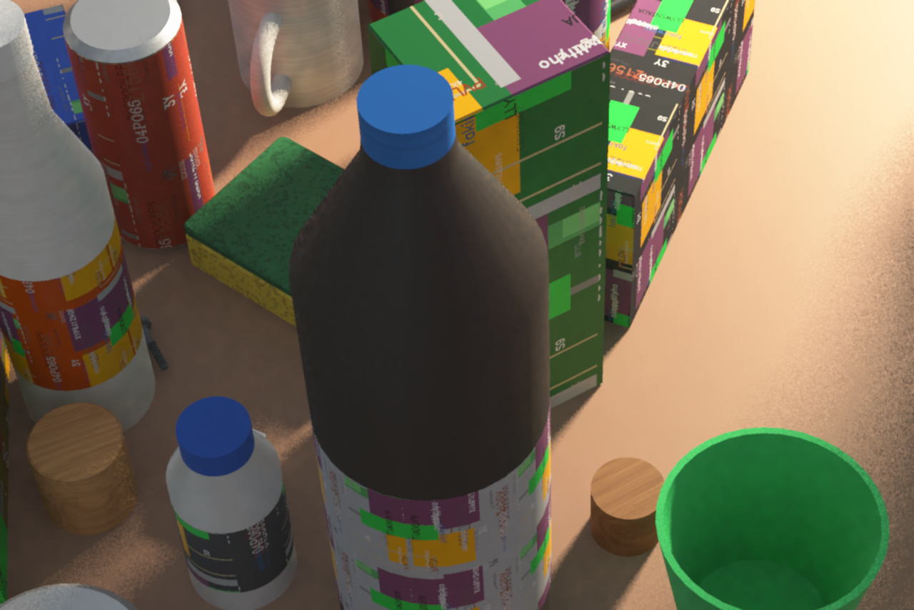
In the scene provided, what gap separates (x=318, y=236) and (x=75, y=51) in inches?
11.24

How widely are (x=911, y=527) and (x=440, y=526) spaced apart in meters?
0.255

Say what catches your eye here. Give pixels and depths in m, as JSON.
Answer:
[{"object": "mug", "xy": [296, 51], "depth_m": 1.056}]

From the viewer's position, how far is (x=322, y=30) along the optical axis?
1.051 metres

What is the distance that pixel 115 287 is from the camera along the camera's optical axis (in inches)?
35.35

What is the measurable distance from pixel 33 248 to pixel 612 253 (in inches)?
10.28

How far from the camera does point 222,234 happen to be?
99.4 centimetres

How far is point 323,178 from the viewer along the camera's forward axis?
3.328 feet

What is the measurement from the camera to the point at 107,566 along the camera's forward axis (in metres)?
0.914

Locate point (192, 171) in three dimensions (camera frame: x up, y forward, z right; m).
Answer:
(0.063, 0.996, -0.125)

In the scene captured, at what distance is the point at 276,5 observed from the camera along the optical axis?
3.387 feet

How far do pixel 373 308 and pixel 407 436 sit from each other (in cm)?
5.8

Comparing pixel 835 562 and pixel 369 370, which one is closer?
pixel 369 370

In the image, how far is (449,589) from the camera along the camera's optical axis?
789 mm

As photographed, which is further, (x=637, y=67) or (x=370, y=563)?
(x=637, y=67)

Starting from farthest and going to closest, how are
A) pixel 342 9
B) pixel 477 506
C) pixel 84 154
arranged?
pixel 342 9
pixel 84 154
pixel 477 506

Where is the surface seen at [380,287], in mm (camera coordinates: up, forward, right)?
(6, 674, -25)

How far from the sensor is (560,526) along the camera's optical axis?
36.13 inches
